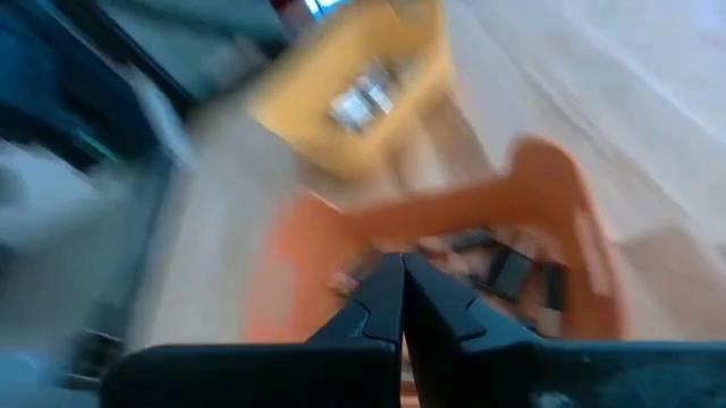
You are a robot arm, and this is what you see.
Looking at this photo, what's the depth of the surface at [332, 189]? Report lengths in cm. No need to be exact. Approximately 35cm.
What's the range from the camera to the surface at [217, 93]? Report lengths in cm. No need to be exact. Approximately 56cm.
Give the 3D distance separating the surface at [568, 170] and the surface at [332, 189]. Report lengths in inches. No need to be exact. Approximately 8in.
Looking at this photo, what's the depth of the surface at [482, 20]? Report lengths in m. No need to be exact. Approximately 0.39m.
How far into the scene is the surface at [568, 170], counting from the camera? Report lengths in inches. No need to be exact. Approximately 7in.
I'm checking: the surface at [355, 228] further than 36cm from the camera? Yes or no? No.
